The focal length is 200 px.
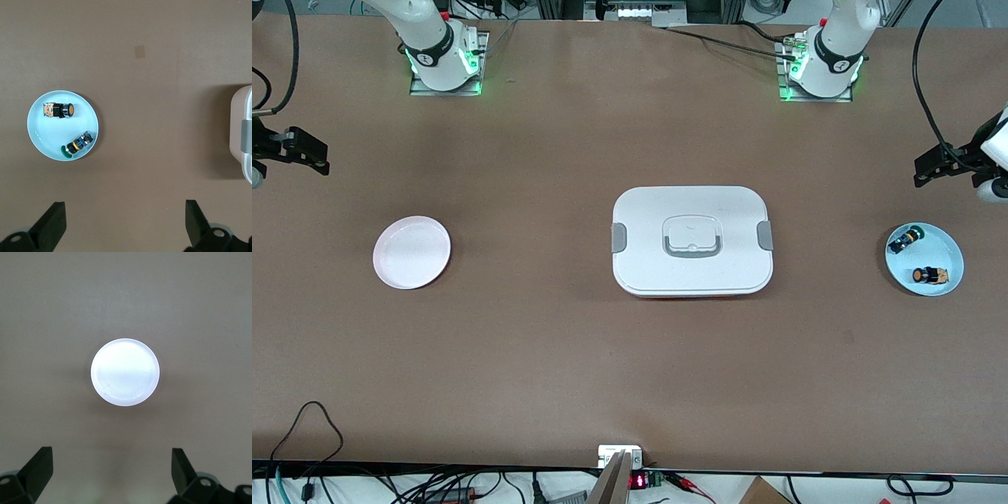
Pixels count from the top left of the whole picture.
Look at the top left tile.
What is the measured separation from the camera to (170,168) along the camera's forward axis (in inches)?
21.56

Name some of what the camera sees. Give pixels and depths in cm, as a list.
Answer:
- orange switch (59, 111): 51.6 cm
- green-tipped switch (78, 146): 51.9 cm

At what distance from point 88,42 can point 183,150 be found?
1.211 feet

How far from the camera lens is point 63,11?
0.507m

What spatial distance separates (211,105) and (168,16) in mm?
244

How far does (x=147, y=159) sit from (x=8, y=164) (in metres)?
0.387

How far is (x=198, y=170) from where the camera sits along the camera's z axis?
542 mm

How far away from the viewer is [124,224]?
0.585 m

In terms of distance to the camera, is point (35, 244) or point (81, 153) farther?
point (81, 153)

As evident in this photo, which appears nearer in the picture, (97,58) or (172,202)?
(97,58)

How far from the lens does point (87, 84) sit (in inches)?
20.90

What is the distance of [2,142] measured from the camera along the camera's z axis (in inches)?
22.65

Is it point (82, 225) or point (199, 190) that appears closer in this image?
point (199, 190)

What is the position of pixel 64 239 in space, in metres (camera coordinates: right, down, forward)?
(-0.182, 0.338, 0.609)

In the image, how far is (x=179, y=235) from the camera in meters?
0.577

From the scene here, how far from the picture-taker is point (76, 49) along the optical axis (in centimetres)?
51.9

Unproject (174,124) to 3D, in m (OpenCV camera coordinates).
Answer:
(0.128, -0.003, 0.528)
